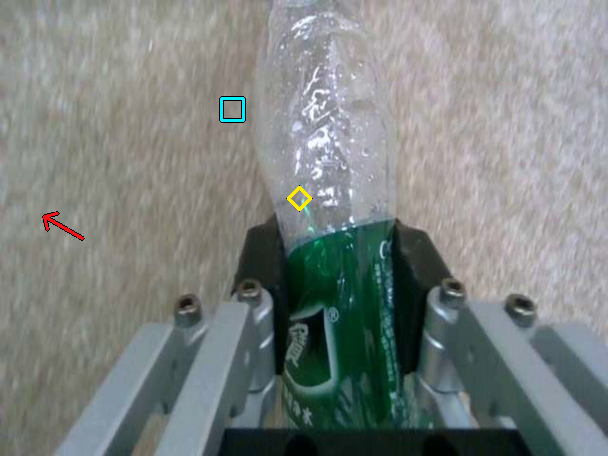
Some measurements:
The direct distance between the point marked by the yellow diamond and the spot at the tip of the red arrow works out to 3.8 inches.
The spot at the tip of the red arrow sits 4.5 inches from the camera.
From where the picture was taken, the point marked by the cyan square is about 5.5 inches away.
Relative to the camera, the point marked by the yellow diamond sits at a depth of 4.5 inches.
